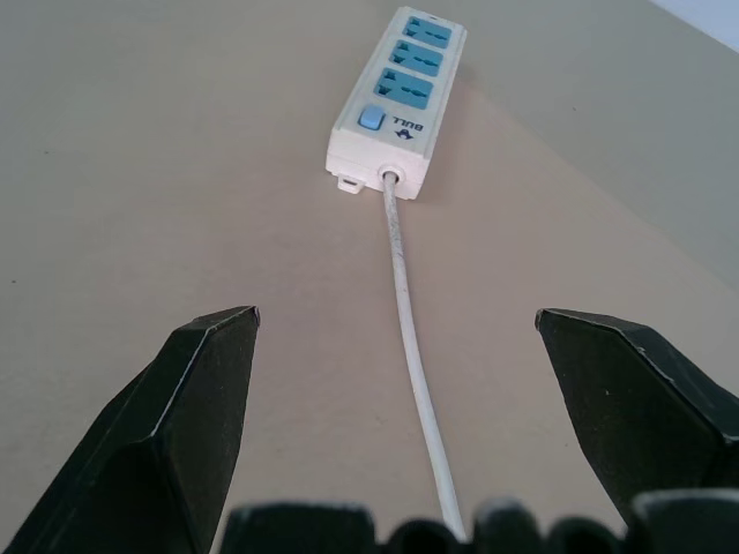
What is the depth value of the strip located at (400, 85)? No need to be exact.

The depth is 0.28 meters.

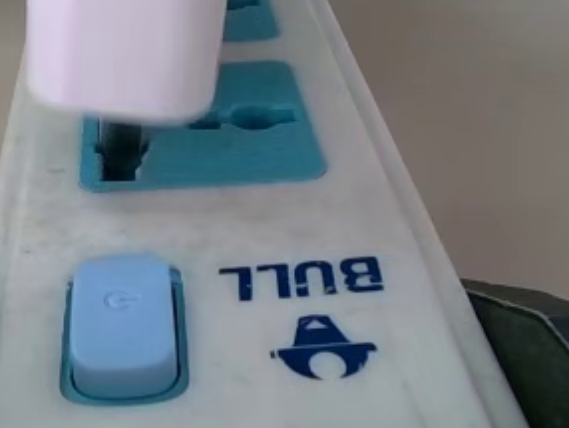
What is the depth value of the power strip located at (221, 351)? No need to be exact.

The depth is 0.08 meters.

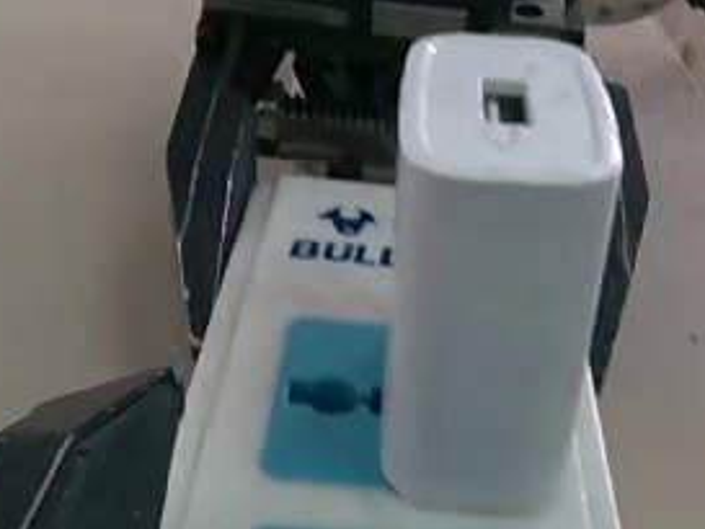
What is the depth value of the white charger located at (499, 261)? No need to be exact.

The depth is 0.11 meters.

